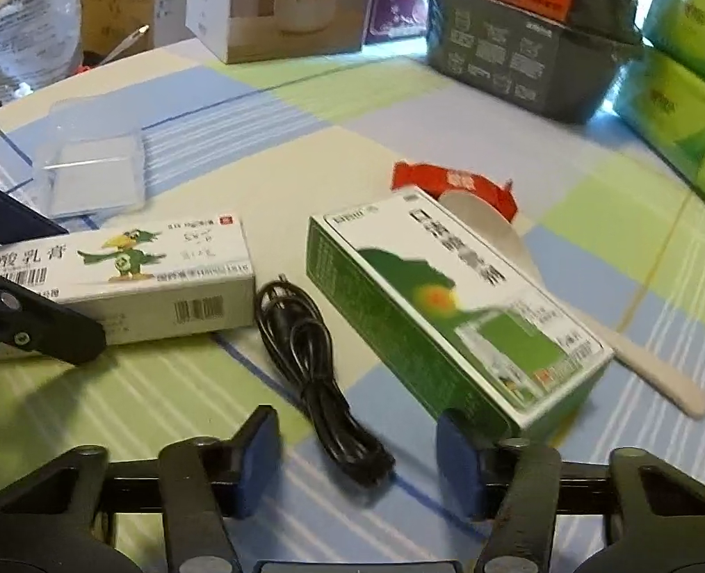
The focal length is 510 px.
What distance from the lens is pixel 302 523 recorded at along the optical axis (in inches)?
5.60

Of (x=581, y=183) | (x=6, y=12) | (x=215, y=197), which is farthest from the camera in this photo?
(x=6, y=12)

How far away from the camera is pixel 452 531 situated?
145 mm

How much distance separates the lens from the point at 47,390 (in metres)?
0.16

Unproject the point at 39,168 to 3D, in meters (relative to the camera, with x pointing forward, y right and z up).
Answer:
(0.260, -0.182, 0.069)

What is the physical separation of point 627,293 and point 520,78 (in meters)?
0.23

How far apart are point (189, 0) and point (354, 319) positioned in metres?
0.41

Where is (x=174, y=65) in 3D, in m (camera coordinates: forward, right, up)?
(0.385, -0.146, 0.182)

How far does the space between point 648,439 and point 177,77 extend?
1.260 feet

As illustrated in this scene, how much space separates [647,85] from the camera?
0.39m

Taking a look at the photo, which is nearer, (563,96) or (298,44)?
(563,96)

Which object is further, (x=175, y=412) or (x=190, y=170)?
(x=190, y=170)

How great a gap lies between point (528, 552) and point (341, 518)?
95 mm

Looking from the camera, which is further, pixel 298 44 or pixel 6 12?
pixel 6 12

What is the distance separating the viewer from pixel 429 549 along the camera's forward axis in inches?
5.51

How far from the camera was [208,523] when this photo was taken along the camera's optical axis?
0.07m

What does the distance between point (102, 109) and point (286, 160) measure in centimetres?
14.6

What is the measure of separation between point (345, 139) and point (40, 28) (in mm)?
898

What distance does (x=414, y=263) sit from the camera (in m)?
0.19

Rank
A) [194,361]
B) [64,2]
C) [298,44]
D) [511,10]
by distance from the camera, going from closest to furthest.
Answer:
[194,361], [511,10], [298,44], [64,2]

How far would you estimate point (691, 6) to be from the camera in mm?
319

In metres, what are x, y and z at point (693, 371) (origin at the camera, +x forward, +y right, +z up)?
(0.205, 0.159, -0.039)

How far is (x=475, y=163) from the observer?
1.040ft
